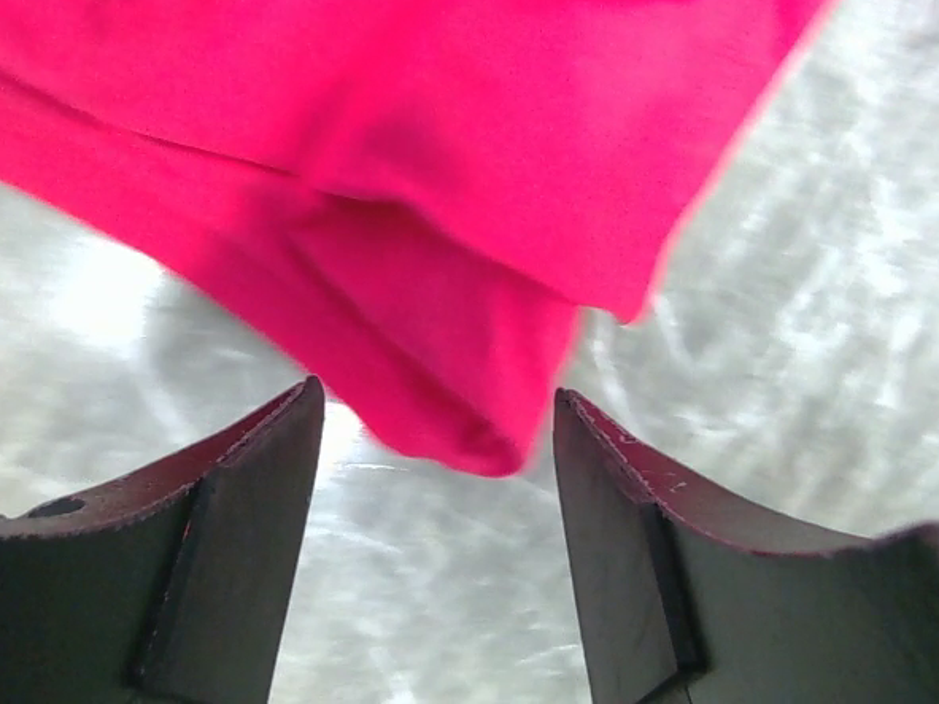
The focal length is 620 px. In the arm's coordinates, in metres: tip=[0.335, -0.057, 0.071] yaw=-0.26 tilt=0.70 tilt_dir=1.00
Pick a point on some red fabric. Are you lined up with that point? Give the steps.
Red fabric: pixel (409, 151)
Where the gripper would land if lowered straight down: (404, 349)
Error right in the image ~ -0.001 m
Error up in the image ~ 0.060 m
Image right, in the arm's axes = (cos(yaw), sin(yaw)) = (cos(-0.26), sin(-0.26)) = (0.966, -0.257)
Image up, in the arm's axes = (-sin(yaw), cos(yaw)) = (0.257, 0.966)
Move = error right * image right + error up * image up = -0.001 * (0.966, -0.257) + 0.060 * (0.257, 0.966) = (0.014, 0.058) m
Target = tip + move = (0.335, -0.057) + (0.014, 0.058) = (0.349, 0.001) m
Length of the move = sqrt(0.014**2 + 0.058**2) = 0.060 m
Lined up (within 0.02 m)? 0.060 >= 0.02, so no
